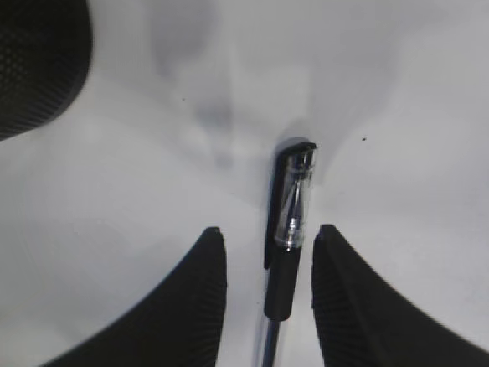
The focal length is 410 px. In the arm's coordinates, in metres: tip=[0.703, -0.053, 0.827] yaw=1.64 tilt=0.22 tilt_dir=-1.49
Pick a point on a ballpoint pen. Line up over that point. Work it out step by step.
Ballpoint pen: at (295, 162)
Where the gripper would land: (278, 200)
Gap right in the image ~ 0.006 m
Gap up in the image ~ 0.014 m
Image right, in the arm's axes = (cos(yaw), sin(yaw)) = (cos(1.64), sin(1.64)) = (-0.069, 0.998)
Image up, in the arm's axes = (-sin(yaw), cos(yaw)) = (-0.998, -0.069)
Move = gap right * image right + gap up * image up = 0.006 * (-0.069, 0.998) + 0.014 * (-0.998, -0.069) = (-0.014, 0.005) m
Target = tip + move = (0.703, -0.053) + (-0.014, 0.005) = (0.689, -0.048) m
Distance to move = sqrt((-0.014)**2 + 0.005**2) = 0.015 m
Already lined up (within 0.02 m)? 0.015 < 0.02, so yes
